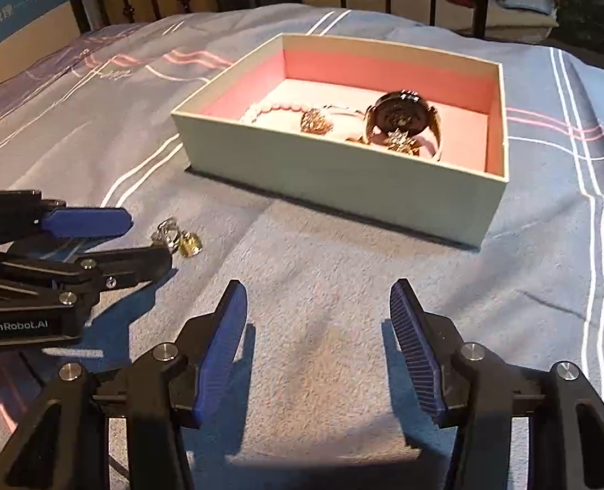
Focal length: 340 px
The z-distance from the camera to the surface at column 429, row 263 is 161 mm.
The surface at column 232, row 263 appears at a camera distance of 173 mm.
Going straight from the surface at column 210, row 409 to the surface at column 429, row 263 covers 126 mm.
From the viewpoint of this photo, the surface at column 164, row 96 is 299 mm away.
